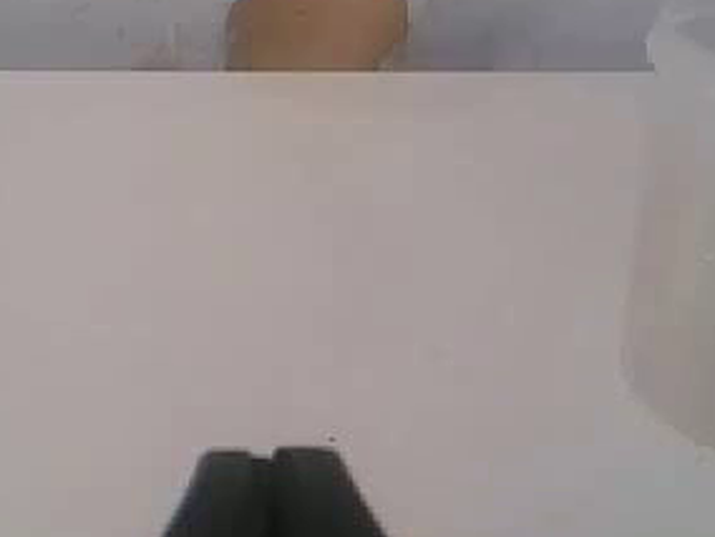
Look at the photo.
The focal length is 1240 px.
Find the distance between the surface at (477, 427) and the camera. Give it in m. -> 0.441 meters.
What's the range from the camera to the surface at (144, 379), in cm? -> 45.2 centimeters.
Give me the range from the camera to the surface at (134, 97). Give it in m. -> 0.655 meters.
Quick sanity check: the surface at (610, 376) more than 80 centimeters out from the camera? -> No.
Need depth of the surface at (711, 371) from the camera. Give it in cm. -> 43.2 centimeters.
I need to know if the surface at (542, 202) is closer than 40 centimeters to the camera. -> No.
